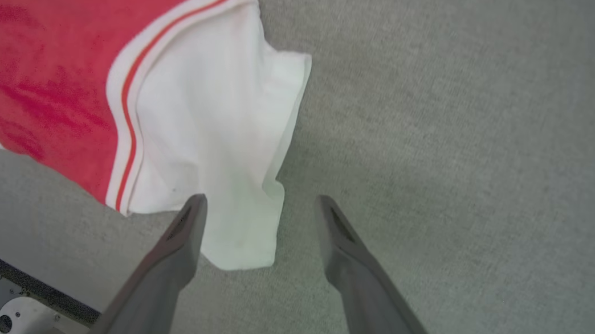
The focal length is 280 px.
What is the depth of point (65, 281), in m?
0.19
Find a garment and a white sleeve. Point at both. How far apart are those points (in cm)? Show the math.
Garment: at (121, 78), depth ≈ 14.9 cm
White sleeve: at (223, 89), depth ≈ 15.1 cm
Gap in the image plane ≈ 5.4 cm
Depth gap = 15.1 − 14.9 = 0.2 cm
Total distance = √(gap in the image plane² + depth gap²) = √(5.4² + 0.2²) = 5.4 cm
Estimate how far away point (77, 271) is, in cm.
18.6
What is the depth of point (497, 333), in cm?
16.1
